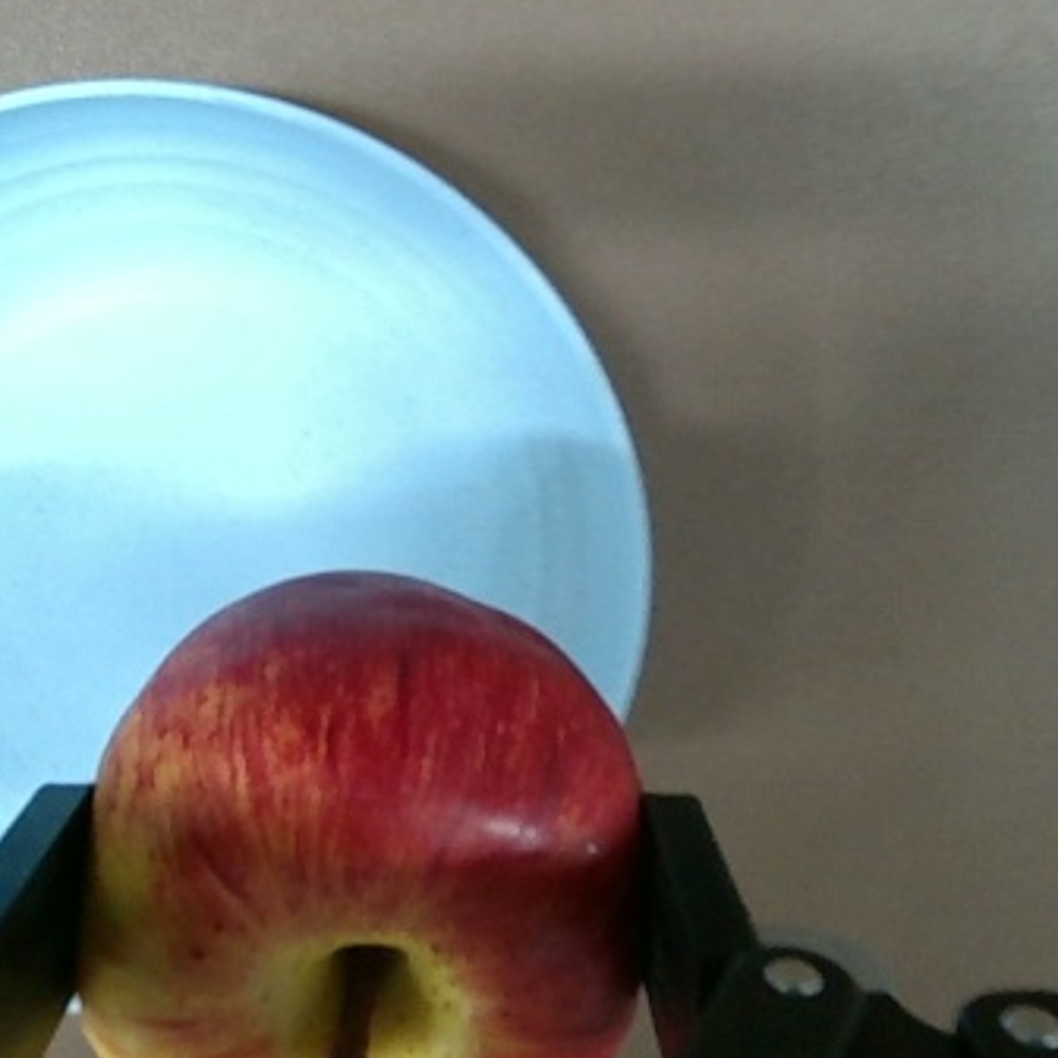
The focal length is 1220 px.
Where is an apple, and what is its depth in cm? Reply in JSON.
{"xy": [363, 842], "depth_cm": 12.5}
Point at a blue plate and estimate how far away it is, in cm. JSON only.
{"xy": [58, 448], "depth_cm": 25.8}
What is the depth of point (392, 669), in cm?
13.4
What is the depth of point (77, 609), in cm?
26.6
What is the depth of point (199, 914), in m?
0.126
